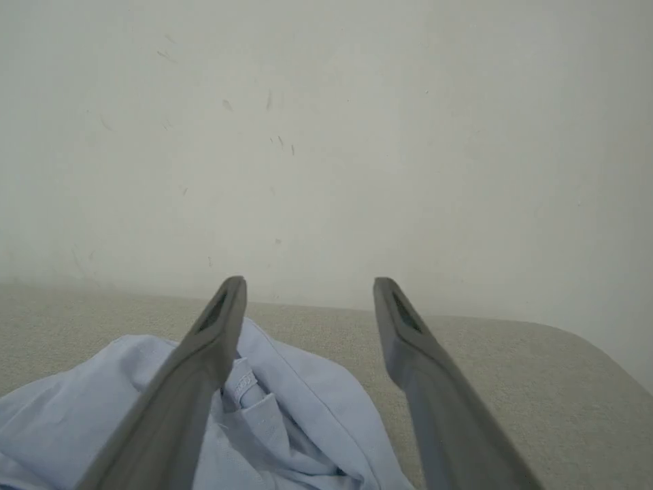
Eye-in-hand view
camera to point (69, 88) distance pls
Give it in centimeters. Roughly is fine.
Around 48 cm.

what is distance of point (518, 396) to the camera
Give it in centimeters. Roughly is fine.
Around 32 cm.

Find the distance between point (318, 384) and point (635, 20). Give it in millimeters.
Around 576 mm.

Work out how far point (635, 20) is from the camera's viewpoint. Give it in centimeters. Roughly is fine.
Around 41 cm.

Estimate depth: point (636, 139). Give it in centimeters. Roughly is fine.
Around 47 cm.

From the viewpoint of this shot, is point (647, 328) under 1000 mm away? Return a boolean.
True

